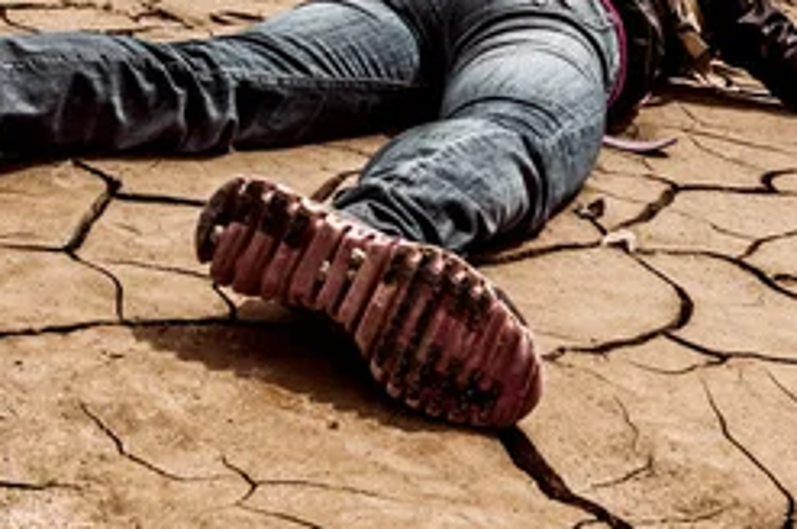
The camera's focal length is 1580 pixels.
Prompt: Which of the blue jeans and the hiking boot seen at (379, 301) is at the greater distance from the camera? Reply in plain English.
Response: The blue jeans is more distant.

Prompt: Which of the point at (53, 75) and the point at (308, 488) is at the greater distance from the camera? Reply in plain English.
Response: The point at (53, 75) is more distant.

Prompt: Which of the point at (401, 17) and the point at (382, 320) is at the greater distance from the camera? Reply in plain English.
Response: The point at (401, 17) is more distant.

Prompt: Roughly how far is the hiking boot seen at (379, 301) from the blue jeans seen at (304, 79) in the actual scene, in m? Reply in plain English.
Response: I get 0.54 m.

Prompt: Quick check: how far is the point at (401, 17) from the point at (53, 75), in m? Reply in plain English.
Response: Around 0.43 m.

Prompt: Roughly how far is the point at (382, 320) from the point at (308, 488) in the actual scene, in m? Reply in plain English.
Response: About 0.16 m, straight-line.

